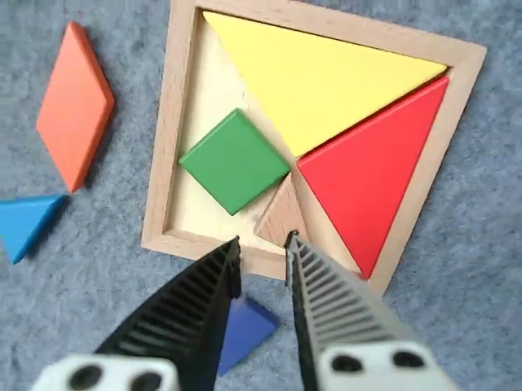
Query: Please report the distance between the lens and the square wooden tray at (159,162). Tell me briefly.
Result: Along the camera's viewing axis, the square wooden tray at (159,162) is 166mm out.
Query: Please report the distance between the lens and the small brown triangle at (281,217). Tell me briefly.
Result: Along the camera's viewing axis, the small brown triangle at (281,217) is 160mm out.
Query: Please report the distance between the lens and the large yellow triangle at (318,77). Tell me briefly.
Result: Along the camera's viewing axis, the large yellow triangle at (318,77) is 147mm out.
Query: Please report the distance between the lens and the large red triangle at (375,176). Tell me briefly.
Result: Along the camera's viewing axis, the large red triangle at (375,176) is 160mm out.
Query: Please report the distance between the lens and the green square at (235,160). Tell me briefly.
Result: Along the camera's viewing axis, the green square at (235,160) is 160mm out.
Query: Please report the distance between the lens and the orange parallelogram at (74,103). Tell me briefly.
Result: Along the camera's viewing axis, the orange parallelogram at (74,103) is 156mm out.
